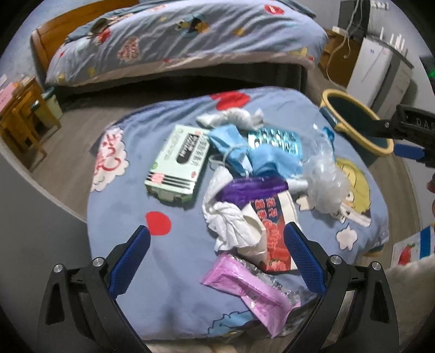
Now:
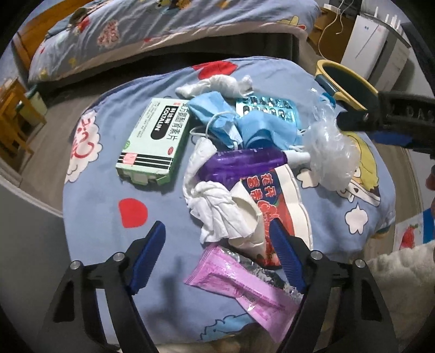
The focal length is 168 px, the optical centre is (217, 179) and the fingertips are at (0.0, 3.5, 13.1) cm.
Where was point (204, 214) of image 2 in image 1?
[220, 228]
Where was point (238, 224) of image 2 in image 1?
[247, 236]
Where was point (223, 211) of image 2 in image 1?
[236, 225]
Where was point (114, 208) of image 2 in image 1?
[140, 219]
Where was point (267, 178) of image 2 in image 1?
[271, 202]
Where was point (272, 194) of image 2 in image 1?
[274, 214]
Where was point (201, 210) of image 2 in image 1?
[218, 225]
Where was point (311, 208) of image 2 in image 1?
[306, 227]
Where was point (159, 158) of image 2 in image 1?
[184, 180]
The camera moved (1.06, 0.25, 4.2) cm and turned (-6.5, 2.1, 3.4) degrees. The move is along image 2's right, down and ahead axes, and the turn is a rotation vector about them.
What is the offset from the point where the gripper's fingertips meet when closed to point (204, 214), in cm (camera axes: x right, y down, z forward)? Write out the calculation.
Match in image 1: (220, 228)
Lens distortion: small
Without the rotation = (220, 228) rotated by (6.5, -2.1, -3.4) degrees = (216, 208)
Shift in x = 216 - 204 = 12 px
Pixels from centre = 216 - 217 = -1 px
Depth = (focal length · move right - pixels from centre · move ahead) / shift = (168 · 1.06 - (-1) · 4.2) / 12 = (178.08 - (-4.2)) / 12 = 182.28 / 12 = 15.2 cm
Right of the camera = (x - centre x) · depth / focal length = (204 - 217) · 15.2 / 168 = -1.2 cm
Down from the camera = (y - centre y) · depth / focal length = (214 - 179) · 15.2 / 168 = 3.2 cm
Offset = (right, down, depth) - fingertips = (-1.2, 3.2, 15.2) - (0.0, 3.5, 13.1) = (-1.2, -0.3, 2.1) cm
Between the fingers? no
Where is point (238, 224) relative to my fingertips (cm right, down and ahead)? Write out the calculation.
Match in image 1: (247, 236)
Lens distortion: too large to triangulate
Depth by eye ≈ 12.6 cm
Right of the camera = (x - centre x) · depth / focal length = (238 - 217) · 12.6 / 168 = 1.6 cm
Down from the camera = (y - centre y) · depth / focal length = (224 - 179) · 12.6 / 168 = 3.4 cm
Offset = (right, down, depth) - fingertips = (1.6, 3.4, 12.6) - (0.0, 3.5, 13.1) = (1.6, -0.1, -0.5) cm
Between the fingers? yes
